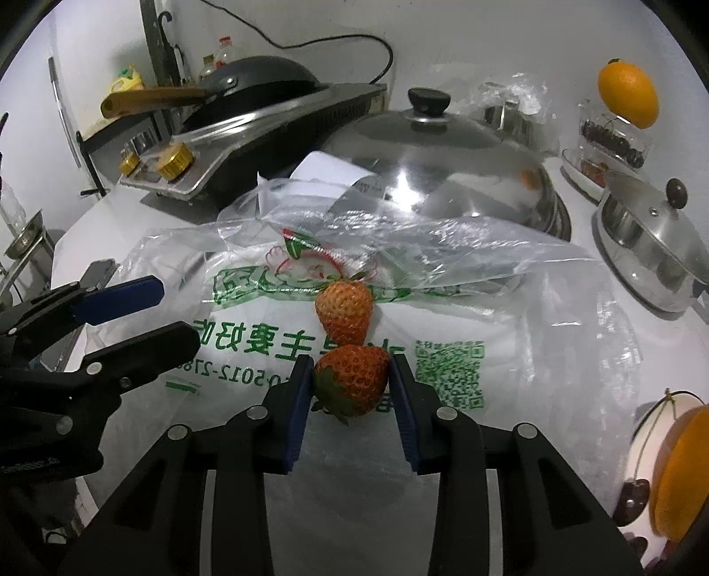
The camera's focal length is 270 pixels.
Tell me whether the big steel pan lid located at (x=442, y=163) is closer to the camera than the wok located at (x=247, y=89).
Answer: yes
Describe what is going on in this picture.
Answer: A black gripper holds a strawberry over a printed plastic bag, with another strawberry just beyond it and cookware behind.
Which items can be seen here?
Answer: Strawberries, a clear plastic bag with green print, a stove with a dark pan on it, pots with lids, an orange fruit and a black gripper.
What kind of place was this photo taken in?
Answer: A kitchen counter or cooking area
